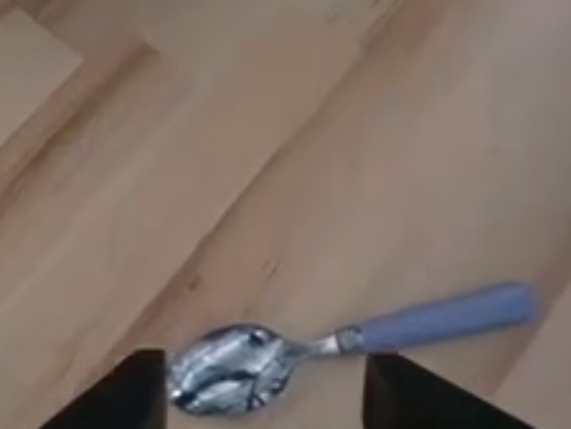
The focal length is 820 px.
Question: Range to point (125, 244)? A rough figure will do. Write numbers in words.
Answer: fourteen inches

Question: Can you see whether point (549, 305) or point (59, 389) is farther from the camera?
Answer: point (549, 305)

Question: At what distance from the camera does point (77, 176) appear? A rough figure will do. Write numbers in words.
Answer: fourteen inches

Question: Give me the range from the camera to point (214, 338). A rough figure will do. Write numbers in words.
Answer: thirteen inches

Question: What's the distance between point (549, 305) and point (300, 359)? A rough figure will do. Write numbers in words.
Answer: five inches

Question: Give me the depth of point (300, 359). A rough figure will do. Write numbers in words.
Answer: fourteen inches

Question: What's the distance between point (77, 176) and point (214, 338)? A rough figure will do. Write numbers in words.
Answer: four inches

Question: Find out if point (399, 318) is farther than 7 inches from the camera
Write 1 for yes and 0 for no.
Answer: 1

